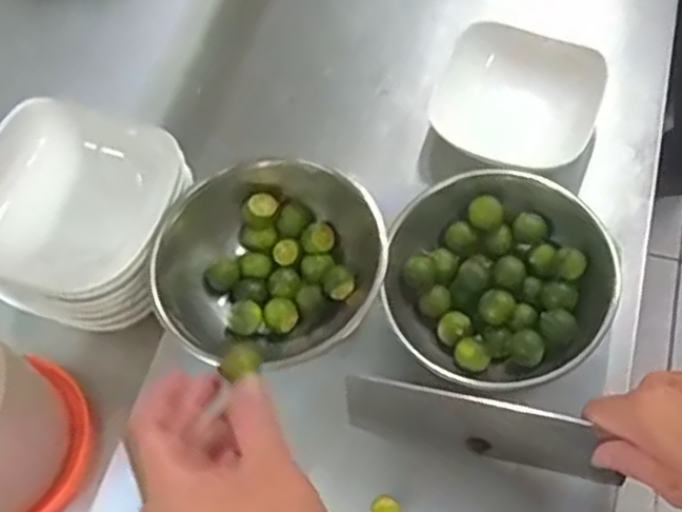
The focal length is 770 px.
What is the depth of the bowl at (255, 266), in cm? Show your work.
Edges: (150, 262), (386, 262)
Real size ~ 18.4 cm
Size in the image = 386 - 150 = 236 px
Depth = focal length * real size / size in the image = 770 * 18.4 / 236 = 60.0 cm
